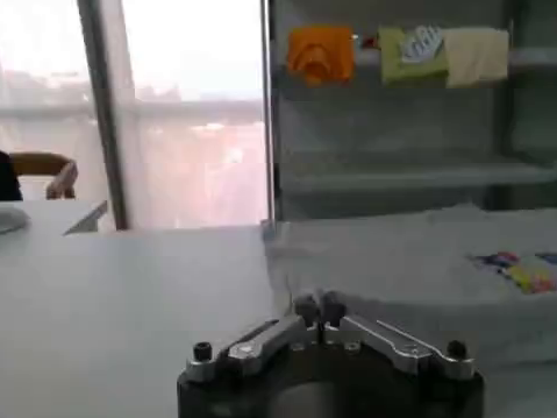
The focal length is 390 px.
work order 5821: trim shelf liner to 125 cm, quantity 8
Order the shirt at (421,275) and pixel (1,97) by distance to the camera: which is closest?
The shirt at (421,275).

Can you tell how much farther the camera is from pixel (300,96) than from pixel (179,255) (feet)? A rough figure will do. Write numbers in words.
Three feet.

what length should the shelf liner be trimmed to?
it should be trimmed to 125 cm.

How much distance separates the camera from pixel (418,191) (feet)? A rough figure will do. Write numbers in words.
Five feet.

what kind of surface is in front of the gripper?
it's a big white tabletop, with a pale cloth or sheet lying on the right side.

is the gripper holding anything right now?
no, its jaws look closed with nothing visible between them.

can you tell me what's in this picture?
a robot gripper points out over a white table with a pale cloth with a colorful print on the right, and behind it are bright windows and grey shelves with orange, yellow-green and cream fabric items hanging over one of them.

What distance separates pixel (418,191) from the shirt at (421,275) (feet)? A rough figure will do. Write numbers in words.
Four feet.

